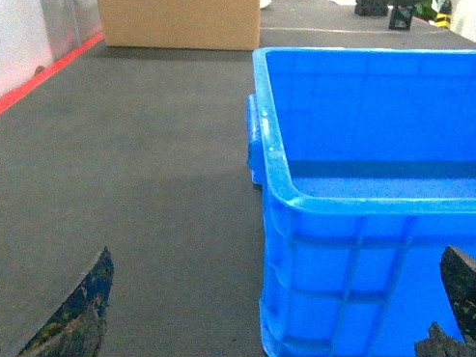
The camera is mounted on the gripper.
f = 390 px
lateral correction for the box seen at (391, 225): right
distance from camera to the box seen at (391, 225) (centimeters): 22.2
